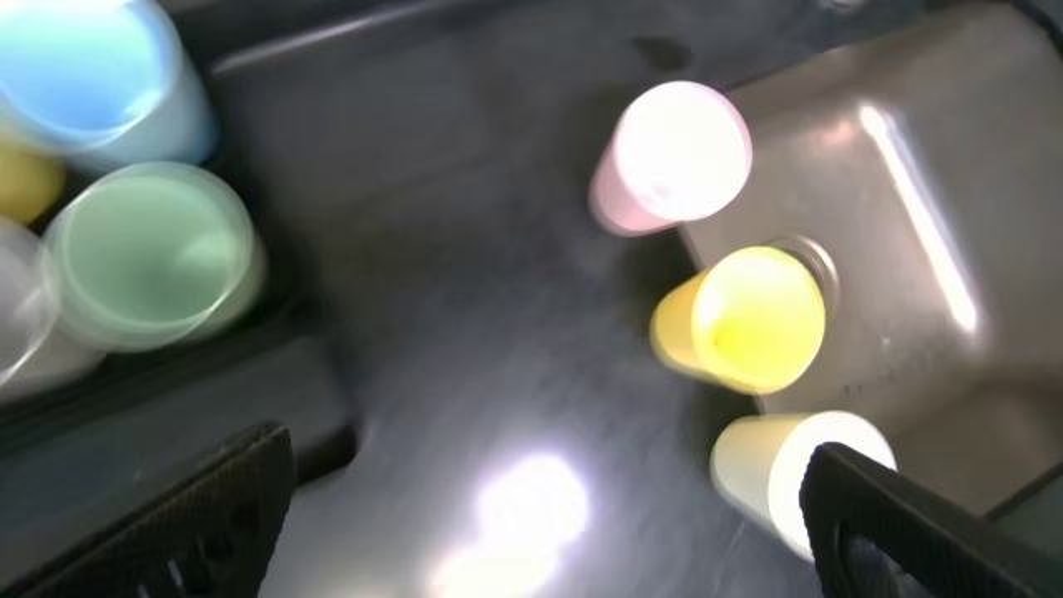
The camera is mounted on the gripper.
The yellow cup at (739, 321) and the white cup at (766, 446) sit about 74 mm from each other.
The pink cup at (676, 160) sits 316 mm from the camera.
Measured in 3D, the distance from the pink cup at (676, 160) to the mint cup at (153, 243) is 285 mm.
